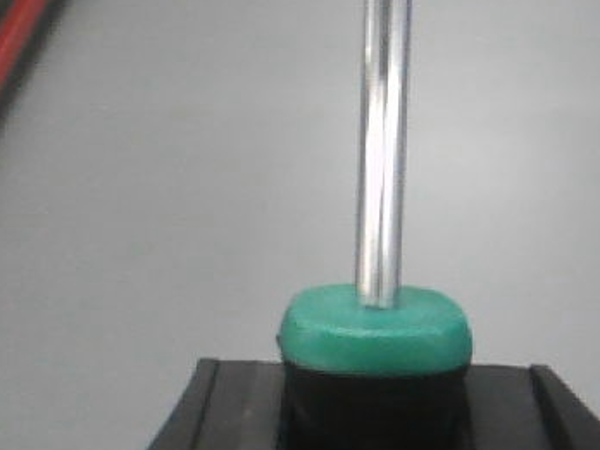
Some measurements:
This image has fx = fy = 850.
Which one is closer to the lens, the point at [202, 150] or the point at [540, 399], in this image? the point at [540, 399]
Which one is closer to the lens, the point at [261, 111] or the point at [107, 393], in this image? the point at [107, 393]
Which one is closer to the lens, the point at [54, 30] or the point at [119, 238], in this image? the point at [119, 238]
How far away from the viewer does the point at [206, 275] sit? roughly 1.50 m
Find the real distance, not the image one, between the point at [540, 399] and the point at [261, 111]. roughly 1.66 m
